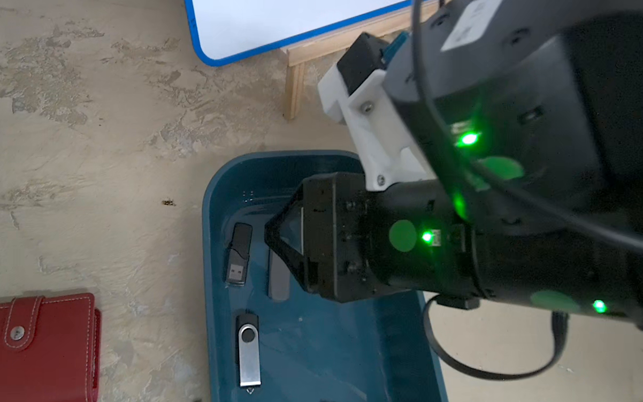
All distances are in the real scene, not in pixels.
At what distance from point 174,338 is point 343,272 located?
17.7 centimetres

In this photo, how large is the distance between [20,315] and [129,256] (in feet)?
0.29

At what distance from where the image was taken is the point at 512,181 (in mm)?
108

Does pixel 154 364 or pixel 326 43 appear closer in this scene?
pixel 154 364

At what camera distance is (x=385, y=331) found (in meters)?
0.32

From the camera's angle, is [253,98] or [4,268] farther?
[253,98]

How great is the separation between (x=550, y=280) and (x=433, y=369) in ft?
0.52

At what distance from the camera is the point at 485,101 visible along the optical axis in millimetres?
98

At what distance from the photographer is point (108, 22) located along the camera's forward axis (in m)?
0.38

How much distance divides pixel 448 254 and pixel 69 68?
39.7 cm

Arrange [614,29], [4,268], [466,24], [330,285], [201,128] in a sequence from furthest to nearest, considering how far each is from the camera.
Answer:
[201,128], [4,268], [330,285], [466,24], [614,29]

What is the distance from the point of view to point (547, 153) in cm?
10.2

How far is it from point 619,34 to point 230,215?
283 mm

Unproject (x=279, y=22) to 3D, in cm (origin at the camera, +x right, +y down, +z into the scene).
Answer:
(-3.8, -14.0, 30.7)

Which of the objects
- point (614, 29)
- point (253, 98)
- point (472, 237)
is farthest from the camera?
point (253, 98)

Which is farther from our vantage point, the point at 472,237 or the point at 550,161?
the point at 472,237

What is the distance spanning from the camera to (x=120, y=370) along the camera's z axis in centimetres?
26.0

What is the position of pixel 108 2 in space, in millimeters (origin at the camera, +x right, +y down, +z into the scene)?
(-247, -215, 393)

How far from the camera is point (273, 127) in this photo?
385 mm

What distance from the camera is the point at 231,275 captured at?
0.30 metres

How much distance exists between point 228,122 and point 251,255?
0.14 m

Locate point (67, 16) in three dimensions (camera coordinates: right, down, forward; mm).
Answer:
(-284, -193, 371)

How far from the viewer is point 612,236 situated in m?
0.11
